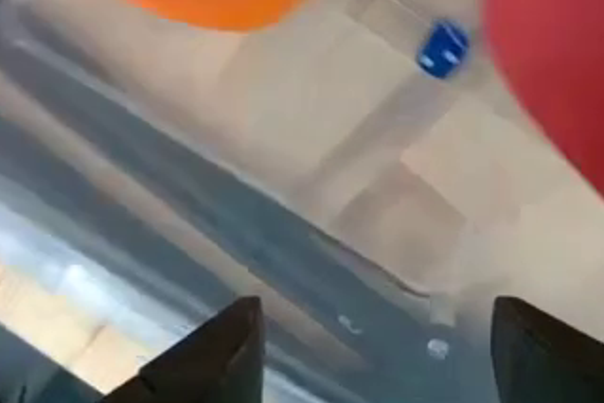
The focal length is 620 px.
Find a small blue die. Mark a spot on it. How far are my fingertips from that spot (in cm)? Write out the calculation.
Where the fingertips would meet: at (370, 324), depth ≈ 11.0 cm
Small blue die: at (445, 48), depth ≈ 21.7 cm
Ahead = object depth - fingertip depth = 21.7 - 11.0 = 10.7 cm
Right of the fingertips ≈ 3.7 cm
Down from the fingertips ≈ -7.9 cm
Total distance = √(ahead² + right² + down²) = √(10.7² + 3.7² + (-7.9)²) = 13.8 cm
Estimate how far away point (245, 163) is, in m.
0.27
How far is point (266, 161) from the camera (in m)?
0.26
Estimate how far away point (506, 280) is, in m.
0.27
